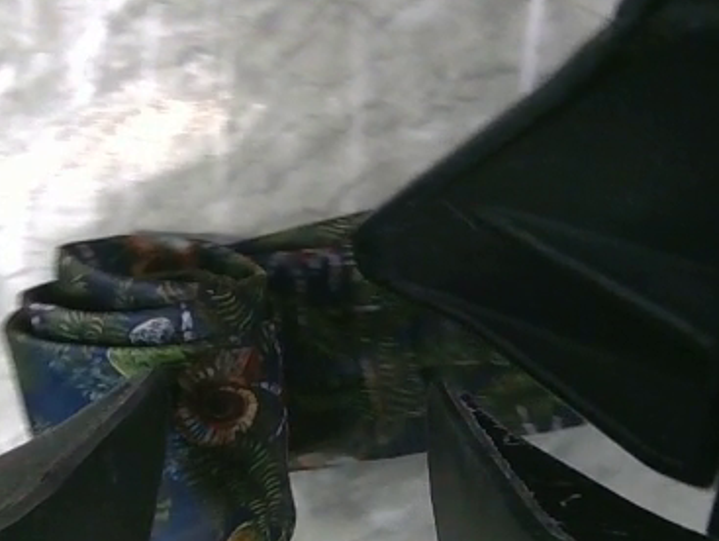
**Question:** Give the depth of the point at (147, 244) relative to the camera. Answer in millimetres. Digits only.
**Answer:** 183

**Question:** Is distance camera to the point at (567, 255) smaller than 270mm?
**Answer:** Yes

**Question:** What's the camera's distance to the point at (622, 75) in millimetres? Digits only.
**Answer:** 99

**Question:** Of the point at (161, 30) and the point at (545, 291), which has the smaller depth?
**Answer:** point at (545, 291)

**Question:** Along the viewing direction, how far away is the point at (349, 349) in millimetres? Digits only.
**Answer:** 191

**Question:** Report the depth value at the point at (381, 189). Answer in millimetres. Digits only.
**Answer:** 198

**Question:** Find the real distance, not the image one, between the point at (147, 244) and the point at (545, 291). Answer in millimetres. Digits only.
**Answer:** 100

